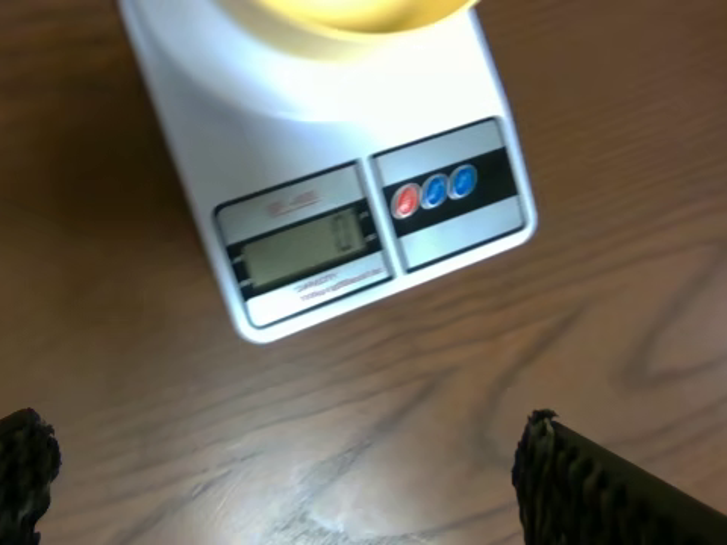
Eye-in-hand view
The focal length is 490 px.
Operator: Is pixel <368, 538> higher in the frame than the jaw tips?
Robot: No
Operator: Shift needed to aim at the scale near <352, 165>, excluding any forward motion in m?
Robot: Right: 0.026 meters / up: 0.020 meters
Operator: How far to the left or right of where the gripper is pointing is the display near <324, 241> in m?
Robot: Right: 0.014 meters
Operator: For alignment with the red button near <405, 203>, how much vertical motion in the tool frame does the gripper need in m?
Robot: Up: 0.003 meters
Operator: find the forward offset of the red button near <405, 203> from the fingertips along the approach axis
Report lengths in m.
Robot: 0.141 meters
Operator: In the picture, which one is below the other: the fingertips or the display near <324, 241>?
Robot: The fingertips
